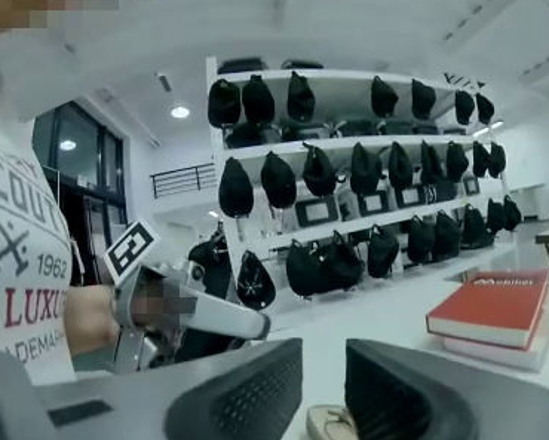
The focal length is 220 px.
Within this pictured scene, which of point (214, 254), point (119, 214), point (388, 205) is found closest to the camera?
point (388, 205)

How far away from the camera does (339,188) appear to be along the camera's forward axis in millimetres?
1278

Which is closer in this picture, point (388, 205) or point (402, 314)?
point (402, 314)

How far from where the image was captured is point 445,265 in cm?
110.5

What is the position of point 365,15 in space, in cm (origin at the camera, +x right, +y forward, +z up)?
(72.2, 151.9, 189.7)

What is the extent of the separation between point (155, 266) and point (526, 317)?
475 mm

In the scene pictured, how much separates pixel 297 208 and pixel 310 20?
172.3 cm

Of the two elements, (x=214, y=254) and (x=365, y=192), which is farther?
(x=214, y=254)

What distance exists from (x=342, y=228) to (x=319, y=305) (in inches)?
15.40

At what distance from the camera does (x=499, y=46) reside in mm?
1510

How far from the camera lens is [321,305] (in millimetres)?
1020

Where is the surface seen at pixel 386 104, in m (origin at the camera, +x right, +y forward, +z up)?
(0.577, 1.027, 0.634)

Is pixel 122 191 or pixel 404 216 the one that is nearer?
pixel 404 216

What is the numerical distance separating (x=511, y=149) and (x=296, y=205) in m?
5.292

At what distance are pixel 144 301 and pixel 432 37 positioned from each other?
10.258 feet

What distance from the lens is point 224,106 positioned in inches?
37.95

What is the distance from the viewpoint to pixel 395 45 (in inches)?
70.88

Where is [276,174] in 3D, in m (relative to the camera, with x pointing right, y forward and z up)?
(0.006, 0.922, 0.186)

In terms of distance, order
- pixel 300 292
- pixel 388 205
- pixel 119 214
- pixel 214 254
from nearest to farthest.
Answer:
pixel 300 292 → pixel 388 205 → pixel 214 254 → pixel 119 214

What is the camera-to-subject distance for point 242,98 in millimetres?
996

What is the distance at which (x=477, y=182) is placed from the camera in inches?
50.97

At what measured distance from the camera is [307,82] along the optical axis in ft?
3.607

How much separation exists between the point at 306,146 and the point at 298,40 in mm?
1464
